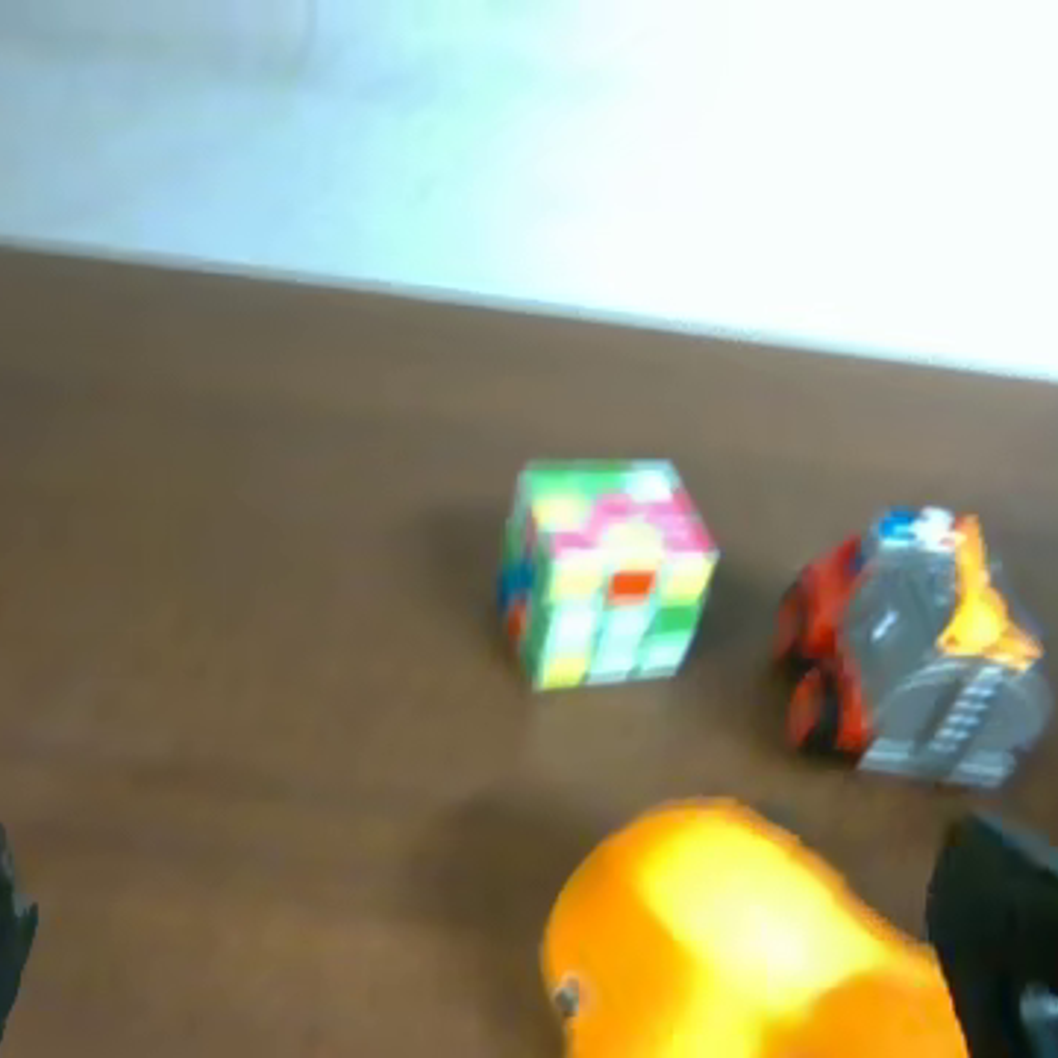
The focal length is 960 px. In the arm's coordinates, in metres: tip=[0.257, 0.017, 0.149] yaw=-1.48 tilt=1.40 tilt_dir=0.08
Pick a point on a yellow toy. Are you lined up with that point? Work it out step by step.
Yellow toy: pixel (739, 941)
Going straight down, the gripper lands: below the picture
Error right in the picture ≈ 0.067 m
Error up in the picture ≈ 0.058 m
Picture right, in the arm's axes = (cos(yaw), sin(yaw)) = (cos(-1.48), sin(-1.48)) = (0.091, -0.996)
Picture up, in the arm's axes = (-sin(yaw), cos(yaw)) = (0.996, 0.091)
Move = error right * picture right + error up * picture up = 0.067 * (0.091, -0.996) + 0.058 * (0.996, 0.091) = (0.064, -0.061) m
Goal = tip + move = (0.257, 0.017) + (0.064, -0.061) = (0.321, -0.044) m
Distance to move = sqrt(0.064^2 + (-0.061)^2) = 0.088 m
Lined up (within 0.02 m)? 0.088 >= 0.02, so no
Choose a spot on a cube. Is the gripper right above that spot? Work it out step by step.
Cube: pixel (606, 574)
Going straight down, the gripper lands: below the picture
Error right in the picture ≈ 0.051 m
Error up in the picture ≈ 0.191 m
Picture right, in the arm's axes = (cos(yaw), sin(yaw)) = (cos(-1.48), sin(-1.48)) = (0.091, -0.996)
Picture up, in the arm's axes = (-sin(yaw), cos(yaw)) = (0.996, 0.091)
Move = error right * picture right + error up * picture up = 0.051 * (0.091, -0.996) + 0.191 * (0.996, 0.091) = (0.195, -0.033) m
Goal = tip + move = (0.257, 0.017) + (0.195, -0.033) = (0.452, -0.016) m
Distance to move = sqrt(0.195^2 + (-0.033)^2) = 0.198 m
Lined up (within 0.02 m)? 0.198 >= 0.02, so no
